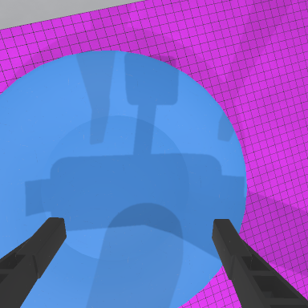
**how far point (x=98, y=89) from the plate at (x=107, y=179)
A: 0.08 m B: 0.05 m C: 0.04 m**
A

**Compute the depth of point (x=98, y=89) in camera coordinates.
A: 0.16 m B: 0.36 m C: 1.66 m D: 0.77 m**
A

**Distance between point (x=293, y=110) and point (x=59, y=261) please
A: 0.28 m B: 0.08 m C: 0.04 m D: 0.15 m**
A

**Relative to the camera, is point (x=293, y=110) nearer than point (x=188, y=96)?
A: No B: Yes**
A

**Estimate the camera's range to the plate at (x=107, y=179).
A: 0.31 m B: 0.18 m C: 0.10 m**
B

